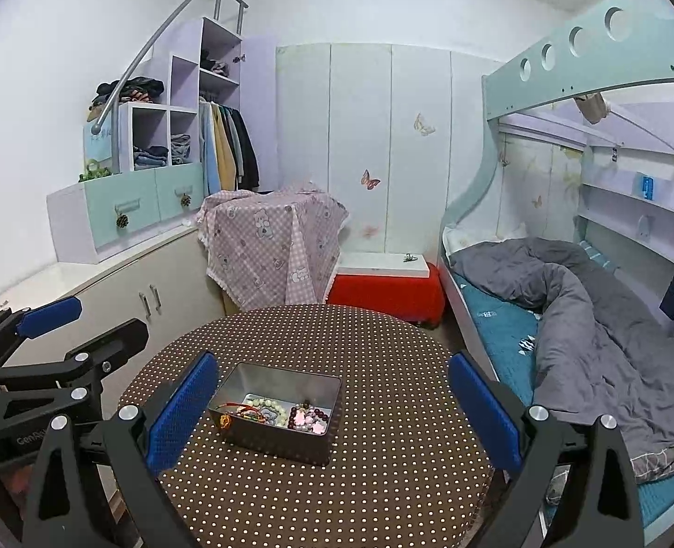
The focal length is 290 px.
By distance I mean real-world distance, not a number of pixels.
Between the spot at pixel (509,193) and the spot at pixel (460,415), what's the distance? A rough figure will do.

about 180 cm

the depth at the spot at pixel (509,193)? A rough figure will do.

about 165 cm

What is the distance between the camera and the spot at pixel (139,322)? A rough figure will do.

about 13 cm

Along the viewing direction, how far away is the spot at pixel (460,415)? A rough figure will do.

about 34 cm

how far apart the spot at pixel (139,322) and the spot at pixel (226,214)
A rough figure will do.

about 121 cm

